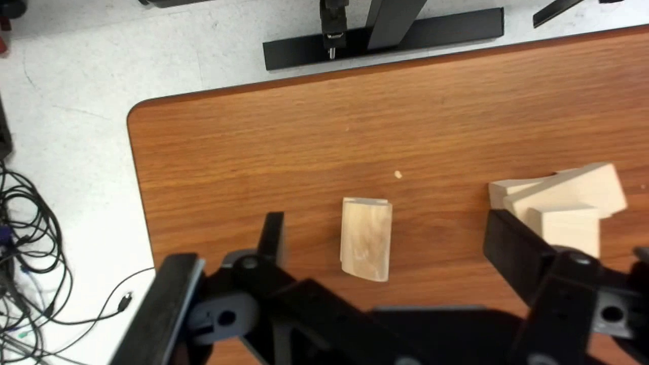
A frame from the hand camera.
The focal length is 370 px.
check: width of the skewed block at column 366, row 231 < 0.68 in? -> no
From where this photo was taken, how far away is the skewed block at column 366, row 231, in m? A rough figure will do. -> about 0.25 m
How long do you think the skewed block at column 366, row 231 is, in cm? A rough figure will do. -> about 5 cm
